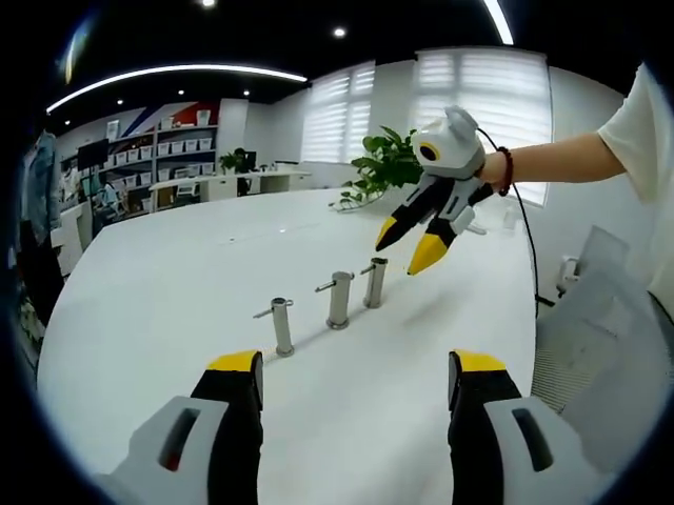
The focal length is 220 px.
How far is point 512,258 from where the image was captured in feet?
1.784

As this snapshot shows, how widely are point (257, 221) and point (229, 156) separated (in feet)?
9.698

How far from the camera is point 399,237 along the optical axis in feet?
0.868

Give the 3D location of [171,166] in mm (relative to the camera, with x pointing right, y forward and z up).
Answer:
(-3854, 3262, 1909)

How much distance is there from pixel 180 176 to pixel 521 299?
17.841 ft

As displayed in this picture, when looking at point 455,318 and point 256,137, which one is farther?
point 256,137

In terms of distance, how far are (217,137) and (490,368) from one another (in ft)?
18.419

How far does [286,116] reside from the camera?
4.185m

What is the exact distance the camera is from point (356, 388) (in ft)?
0.566

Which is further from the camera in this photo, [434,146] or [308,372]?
[434,146]

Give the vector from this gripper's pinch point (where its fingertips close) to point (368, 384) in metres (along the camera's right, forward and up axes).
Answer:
(0.011, 0.062, -0.058)

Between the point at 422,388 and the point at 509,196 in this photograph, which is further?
the point at 509,196

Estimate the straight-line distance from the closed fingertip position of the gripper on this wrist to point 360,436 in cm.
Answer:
7.9

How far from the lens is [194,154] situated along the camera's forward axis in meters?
3.560

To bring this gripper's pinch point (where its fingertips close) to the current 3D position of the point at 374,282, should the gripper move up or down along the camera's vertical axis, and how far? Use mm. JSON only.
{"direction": "up", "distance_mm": 26}

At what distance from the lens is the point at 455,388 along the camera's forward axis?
0.077m

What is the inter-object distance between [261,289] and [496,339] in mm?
333

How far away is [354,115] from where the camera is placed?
2.978 metres

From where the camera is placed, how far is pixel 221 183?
241.5cm

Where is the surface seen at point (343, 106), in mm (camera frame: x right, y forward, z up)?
(-141, 3083, 2479)

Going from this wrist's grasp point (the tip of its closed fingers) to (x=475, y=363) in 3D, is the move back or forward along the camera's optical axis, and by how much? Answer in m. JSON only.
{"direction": "back", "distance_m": 0.031}

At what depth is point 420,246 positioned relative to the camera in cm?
23.0

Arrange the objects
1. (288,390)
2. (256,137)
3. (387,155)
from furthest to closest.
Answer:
(256,137)
(387,155)
(288,390)

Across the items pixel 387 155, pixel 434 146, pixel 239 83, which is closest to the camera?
pixel 434 146

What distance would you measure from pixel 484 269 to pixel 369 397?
1.339 ft

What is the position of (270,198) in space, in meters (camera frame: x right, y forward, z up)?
(-0.388, 0.976, 0.275)

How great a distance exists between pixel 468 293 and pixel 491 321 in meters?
0.078
